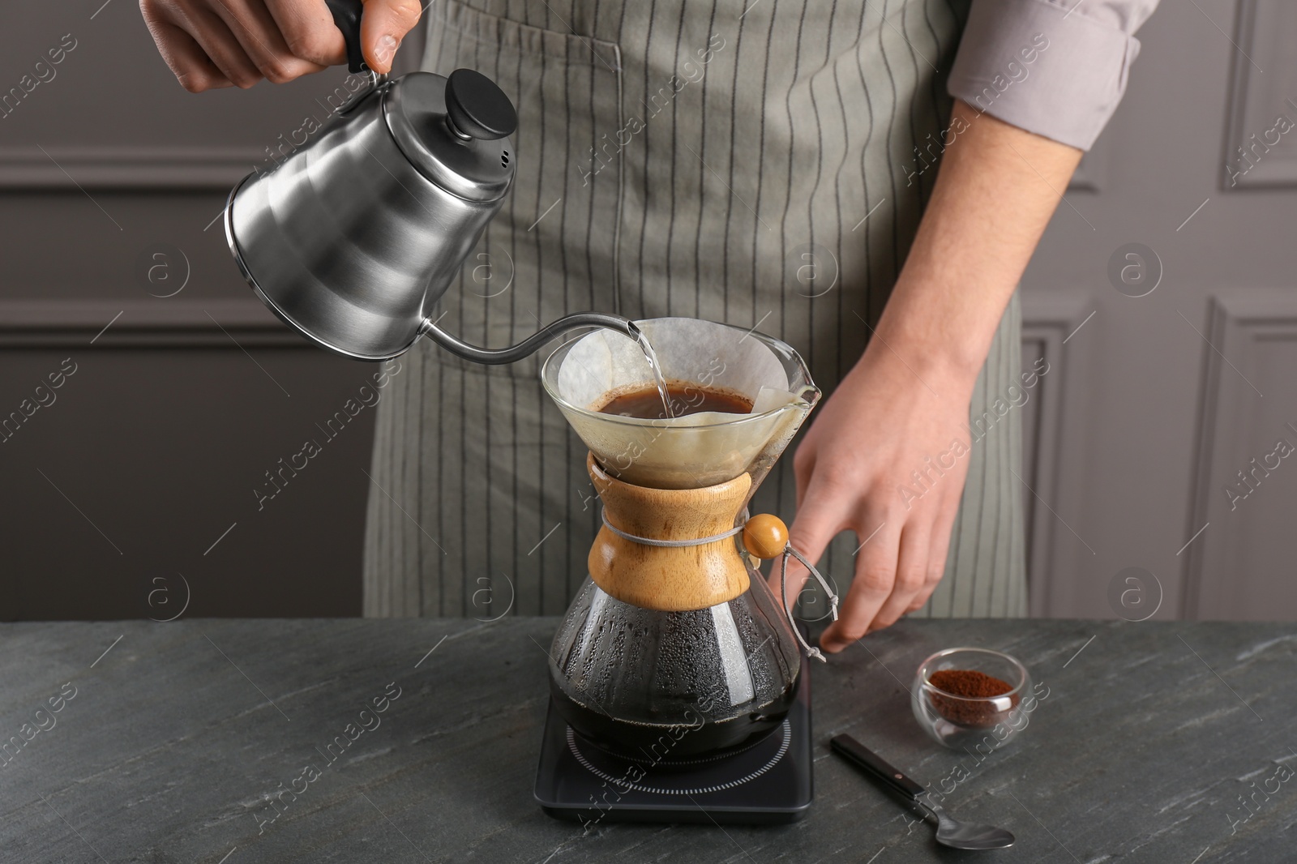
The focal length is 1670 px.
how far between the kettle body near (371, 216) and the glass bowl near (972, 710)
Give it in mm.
about 402 mm
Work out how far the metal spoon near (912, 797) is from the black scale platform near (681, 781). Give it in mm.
about 118 mm
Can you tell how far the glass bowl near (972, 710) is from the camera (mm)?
about 879 mm
